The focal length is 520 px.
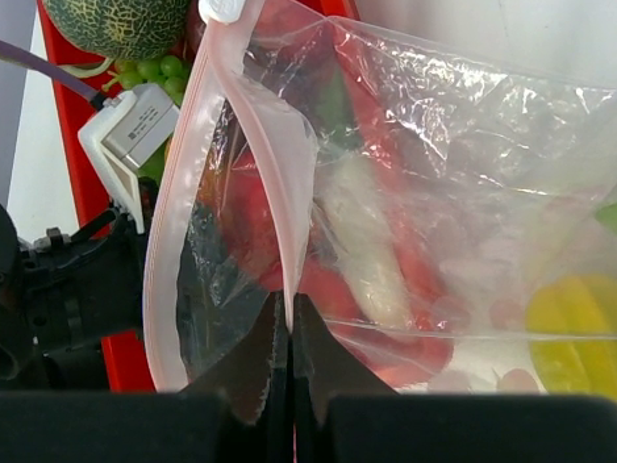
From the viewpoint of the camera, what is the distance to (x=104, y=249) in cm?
26.5

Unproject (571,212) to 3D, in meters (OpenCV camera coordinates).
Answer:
(0.154, -0.011, 0.303)

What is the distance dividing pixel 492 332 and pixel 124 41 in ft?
1.082

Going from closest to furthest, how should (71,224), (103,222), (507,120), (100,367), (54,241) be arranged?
(54,241) < (103,222) < (507,120) < (100,367) < (71,224)

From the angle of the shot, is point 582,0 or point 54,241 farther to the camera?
point 582,0

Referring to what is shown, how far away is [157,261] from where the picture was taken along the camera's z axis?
0.169 m

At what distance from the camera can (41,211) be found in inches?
24.45

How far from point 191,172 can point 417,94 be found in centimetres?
18.5

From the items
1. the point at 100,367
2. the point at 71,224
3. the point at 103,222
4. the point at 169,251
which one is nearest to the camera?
the point at 169,251

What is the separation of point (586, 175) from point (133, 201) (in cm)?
25.5

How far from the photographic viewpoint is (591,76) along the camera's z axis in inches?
11.97

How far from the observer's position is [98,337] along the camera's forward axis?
0.269 metres

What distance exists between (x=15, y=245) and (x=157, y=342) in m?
0.085

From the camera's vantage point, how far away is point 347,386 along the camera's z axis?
0.082 m

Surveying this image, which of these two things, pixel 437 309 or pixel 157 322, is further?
pixel 437 309

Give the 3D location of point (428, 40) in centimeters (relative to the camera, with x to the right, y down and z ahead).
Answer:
(8.2, -13.1, 35.6)

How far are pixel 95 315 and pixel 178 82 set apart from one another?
9.57 inches

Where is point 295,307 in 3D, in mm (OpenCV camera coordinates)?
(-3, 19, 128)

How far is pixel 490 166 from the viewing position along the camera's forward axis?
1.057ft

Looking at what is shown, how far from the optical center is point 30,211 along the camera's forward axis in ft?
2.080

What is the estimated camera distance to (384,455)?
32mm

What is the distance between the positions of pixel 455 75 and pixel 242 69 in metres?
0.188

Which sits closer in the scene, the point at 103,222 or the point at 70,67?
the point at 103,222
